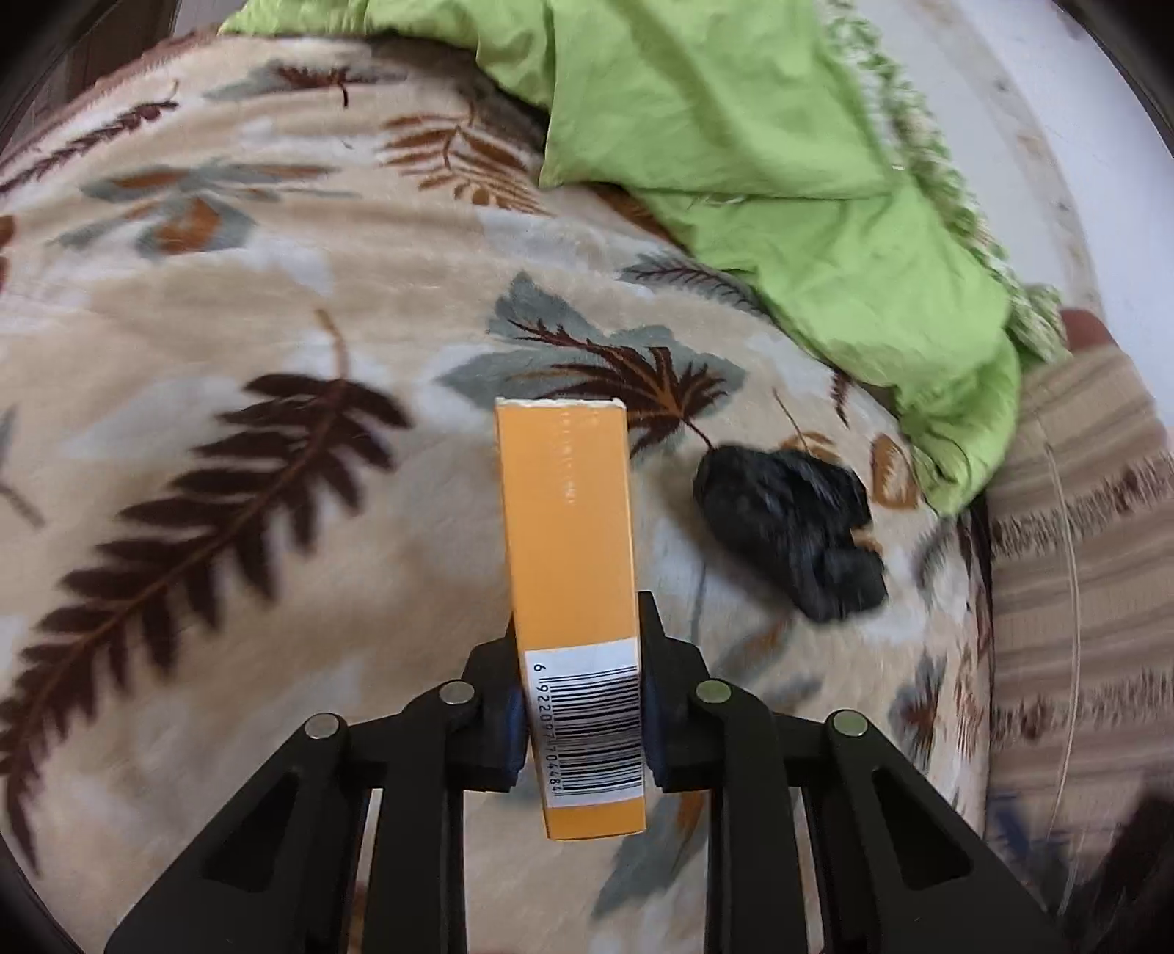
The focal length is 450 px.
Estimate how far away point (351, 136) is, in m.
0.19
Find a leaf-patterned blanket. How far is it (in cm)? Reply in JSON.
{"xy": [243, 353], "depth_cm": 11.9}
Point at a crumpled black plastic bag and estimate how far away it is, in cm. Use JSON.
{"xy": [793, 529], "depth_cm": 16.5}
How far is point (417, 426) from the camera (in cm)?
14.9
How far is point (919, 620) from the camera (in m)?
0.30
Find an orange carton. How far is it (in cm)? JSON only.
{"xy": [569, 580], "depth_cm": 8.2}
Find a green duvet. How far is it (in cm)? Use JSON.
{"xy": [742, 140], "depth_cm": 24.3}
